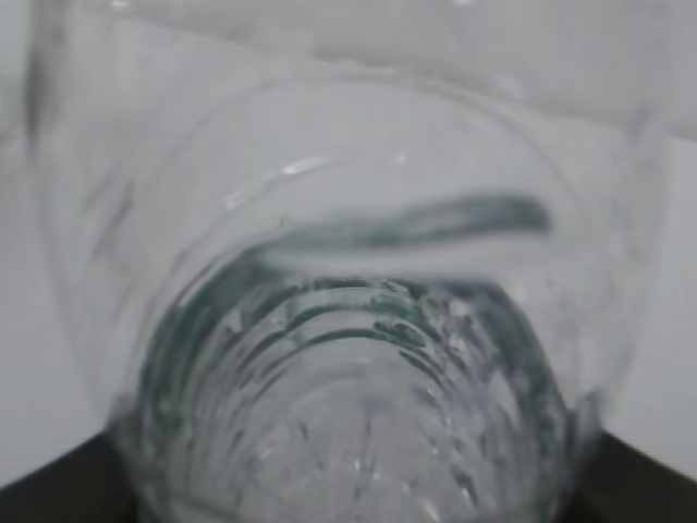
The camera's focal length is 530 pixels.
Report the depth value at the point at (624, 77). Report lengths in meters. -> around 0.380 m
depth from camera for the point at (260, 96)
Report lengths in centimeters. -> around 34.0 cm
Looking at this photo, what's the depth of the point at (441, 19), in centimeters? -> around 39.1 cm
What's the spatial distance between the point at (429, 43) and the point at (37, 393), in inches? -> around 13.0 in
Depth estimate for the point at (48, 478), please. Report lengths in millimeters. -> around 67 mm
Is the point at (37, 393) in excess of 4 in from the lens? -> yep
